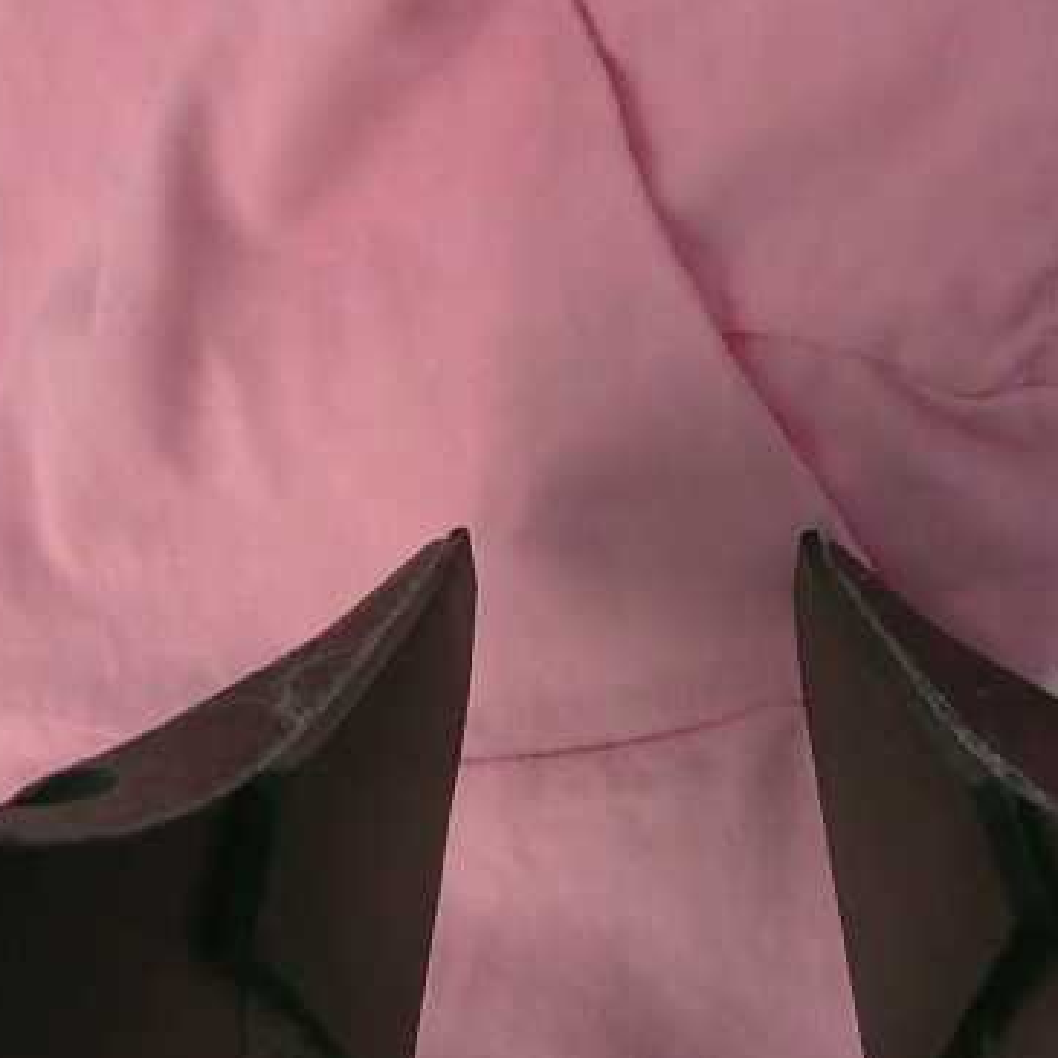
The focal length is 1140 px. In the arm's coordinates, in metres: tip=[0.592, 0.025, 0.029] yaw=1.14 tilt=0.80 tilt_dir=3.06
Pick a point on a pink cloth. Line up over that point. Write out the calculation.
Pink cloth: at (282, 166)
Where the gripper would land: (655, 549)
Error right in the image ≈ -0.057 m
Error up in the image ≈ 0.054 m
Image right, in the arm's axes = (cos(yaw), sin(yaw)) = (cos(1.14), sin(1.14)) = (0.418, 0.909)
Image up, in the arm's axes = (-sin(yaw), cos(yaw)) = (-0.909, 0.418)
Move = error right × image right + error up × image up = -0.057 × (0.418, 0.909) + 0.054 × (-0.909, 0.418) = (-0.073, -0.029) m
Target = tip + move = (0.592, 0.025) + (-0.073, -0.029) = (0.519, -0.004) m
Distance to move = √((-0.073)² + (-0.029)²) = 0.079 m
Lined up already (within 0.02 m)? 0.079 ≥ 0.02, so no
